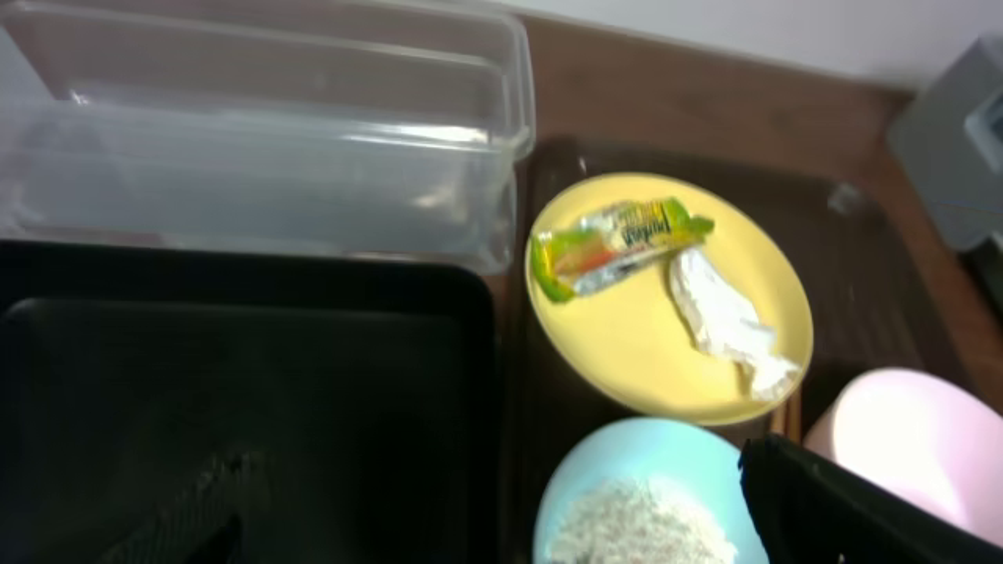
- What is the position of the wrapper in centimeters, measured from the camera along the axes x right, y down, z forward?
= (7.4, -2.6, 33.7)
